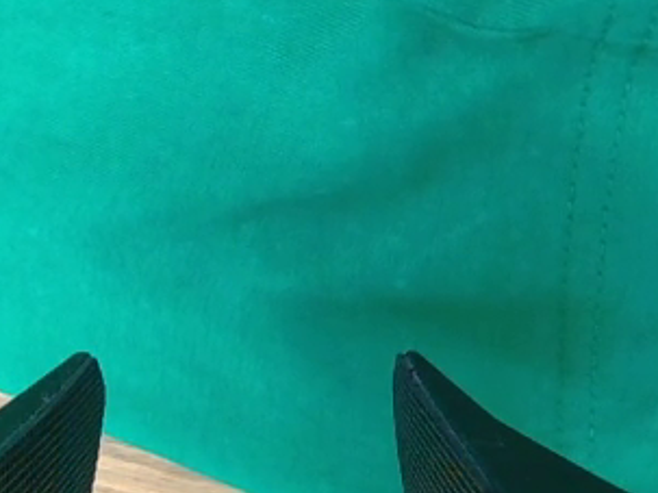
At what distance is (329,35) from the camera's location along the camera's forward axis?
0.16m

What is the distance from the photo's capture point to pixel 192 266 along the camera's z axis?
18.6cm

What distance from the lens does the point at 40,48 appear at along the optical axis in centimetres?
18.3

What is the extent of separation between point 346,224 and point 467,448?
0.08 metres

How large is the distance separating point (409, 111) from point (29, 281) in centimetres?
10.6

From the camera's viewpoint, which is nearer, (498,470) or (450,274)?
(498,470)

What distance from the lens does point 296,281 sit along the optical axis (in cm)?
17.8

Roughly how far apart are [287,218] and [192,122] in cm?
2.8

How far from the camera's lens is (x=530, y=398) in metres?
0.17

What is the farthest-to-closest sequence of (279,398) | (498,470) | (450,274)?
(279,398) > (450,274) > (498,470)

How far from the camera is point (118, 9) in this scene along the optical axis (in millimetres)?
172

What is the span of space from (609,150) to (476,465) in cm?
7.3

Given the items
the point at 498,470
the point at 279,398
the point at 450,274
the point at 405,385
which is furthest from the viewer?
the point at 279,398

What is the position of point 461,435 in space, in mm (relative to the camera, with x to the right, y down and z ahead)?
(16, 23, 104)

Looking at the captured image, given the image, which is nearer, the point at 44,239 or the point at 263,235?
the point at 263,235

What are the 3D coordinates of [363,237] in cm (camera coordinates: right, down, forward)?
(0.7, -0.2, 17.0)

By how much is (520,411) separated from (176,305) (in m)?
0.08

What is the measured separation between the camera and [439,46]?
0.498 ft

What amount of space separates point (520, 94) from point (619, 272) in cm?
3.6

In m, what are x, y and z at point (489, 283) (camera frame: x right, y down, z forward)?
(0.030, 0.007, 0.163)

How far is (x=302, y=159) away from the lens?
0.17m

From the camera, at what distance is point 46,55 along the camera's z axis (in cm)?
18.3

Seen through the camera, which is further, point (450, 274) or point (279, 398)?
point (279, 398)
